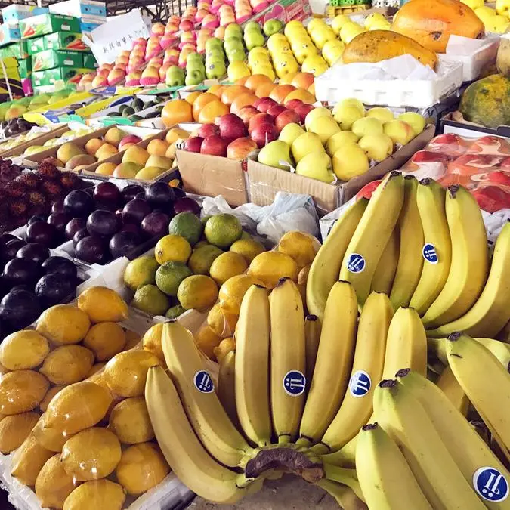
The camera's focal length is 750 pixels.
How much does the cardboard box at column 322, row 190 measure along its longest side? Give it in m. 0.38 metres
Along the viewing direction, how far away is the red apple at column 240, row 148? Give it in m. 1.56 metres
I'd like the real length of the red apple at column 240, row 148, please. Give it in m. 0.06 metres
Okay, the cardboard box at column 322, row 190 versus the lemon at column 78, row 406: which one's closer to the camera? The lemon
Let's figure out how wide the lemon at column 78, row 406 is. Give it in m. 0.06 metres
